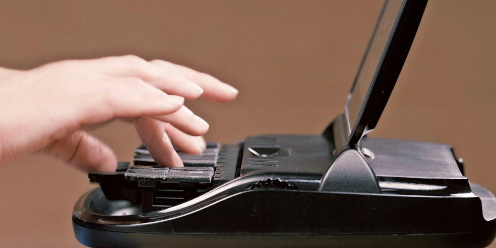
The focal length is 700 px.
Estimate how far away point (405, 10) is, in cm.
35.3
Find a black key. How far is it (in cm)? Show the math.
Pixel: (190, 174)
Endpoints: (165, 175), (213, 174)
Span in pixels = √((213 - 165)² + (175 - 174)²) = 48 px
Physical span ≈ 2.7 cm
Depth = focal length × physical span / span in pixels = 700 × 2.7 / 48 = 39.4 cm
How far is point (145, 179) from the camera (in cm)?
38.9
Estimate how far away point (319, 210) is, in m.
0.378
